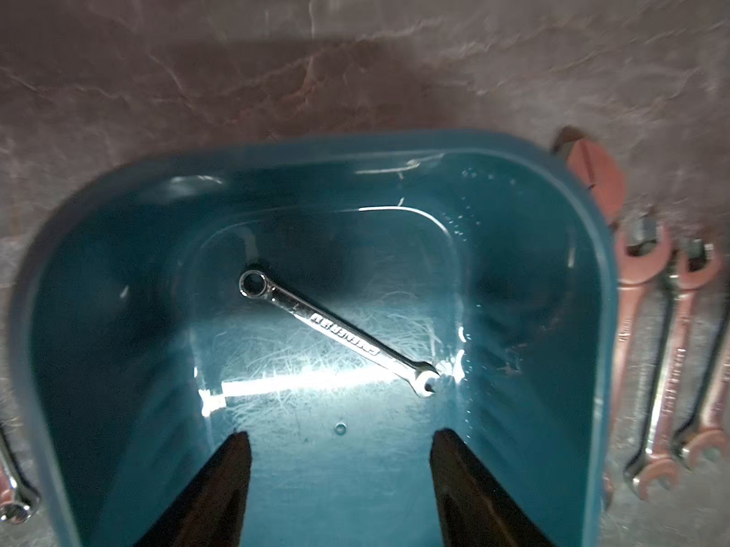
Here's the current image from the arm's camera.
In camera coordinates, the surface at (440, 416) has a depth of 17.1 centimeters.
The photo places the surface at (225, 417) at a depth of 14.8 centimeters.
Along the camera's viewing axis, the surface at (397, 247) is 14.9 centimeters out.
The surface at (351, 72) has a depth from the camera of 13.3 centimeters.
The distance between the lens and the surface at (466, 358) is 16.3 centimeters.
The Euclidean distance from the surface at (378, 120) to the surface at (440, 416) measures 14.5 centimeters.
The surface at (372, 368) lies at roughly 15.9 centimeters from the camera.
